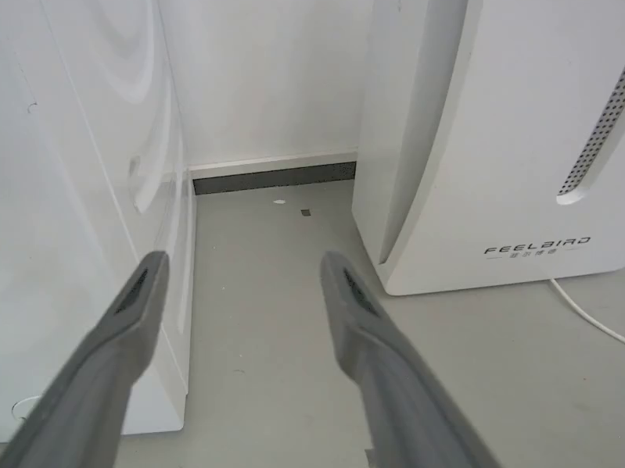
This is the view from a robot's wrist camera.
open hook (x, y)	No open hook in view
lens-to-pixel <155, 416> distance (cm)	39
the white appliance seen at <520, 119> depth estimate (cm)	42
